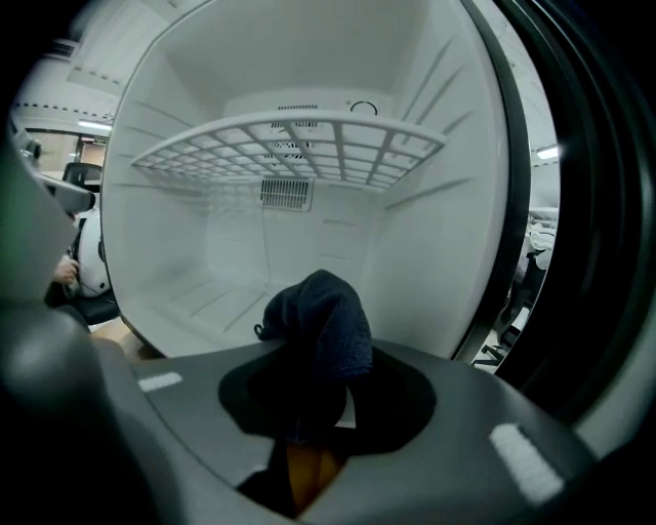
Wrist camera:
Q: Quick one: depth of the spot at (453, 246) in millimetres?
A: Depth: 71mm.
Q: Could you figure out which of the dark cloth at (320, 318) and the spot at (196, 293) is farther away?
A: The spot at (196, 293) is more distant.
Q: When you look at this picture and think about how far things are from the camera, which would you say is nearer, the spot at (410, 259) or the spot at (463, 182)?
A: The spot at (463, 182) is closer.
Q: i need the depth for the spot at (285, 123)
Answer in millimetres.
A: Close to 83mm.
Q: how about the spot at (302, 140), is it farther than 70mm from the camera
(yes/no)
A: Yes
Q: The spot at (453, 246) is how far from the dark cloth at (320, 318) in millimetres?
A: Roughly 82mm in a straight line.
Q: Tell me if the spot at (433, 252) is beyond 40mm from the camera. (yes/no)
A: Yes
